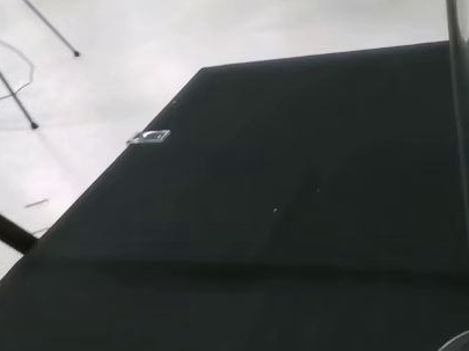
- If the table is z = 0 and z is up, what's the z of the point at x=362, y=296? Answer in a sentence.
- It's 0.0 cm up.
